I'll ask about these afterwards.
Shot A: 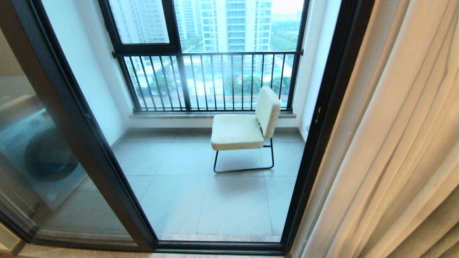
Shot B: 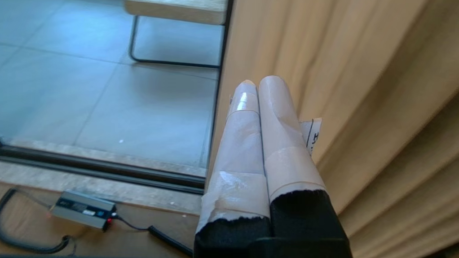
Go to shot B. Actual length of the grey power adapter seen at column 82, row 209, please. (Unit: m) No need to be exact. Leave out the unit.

0.24

